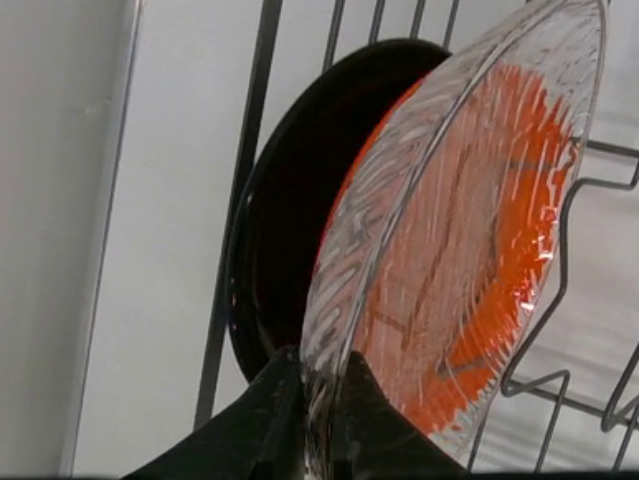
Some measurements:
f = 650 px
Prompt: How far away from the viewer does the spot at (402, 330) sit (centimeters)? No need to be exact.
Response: 18

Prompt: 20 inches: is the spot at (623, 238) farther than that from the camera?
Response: No.

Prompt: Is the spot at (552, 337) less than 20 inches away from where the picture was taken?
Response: Yes.

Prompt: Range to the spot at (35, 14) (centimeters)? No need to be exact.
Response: 38

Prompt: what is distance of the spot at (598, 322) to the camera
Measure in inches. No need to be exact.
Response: 11

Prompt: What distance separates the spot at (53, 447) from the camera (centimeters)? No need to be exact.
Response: 49

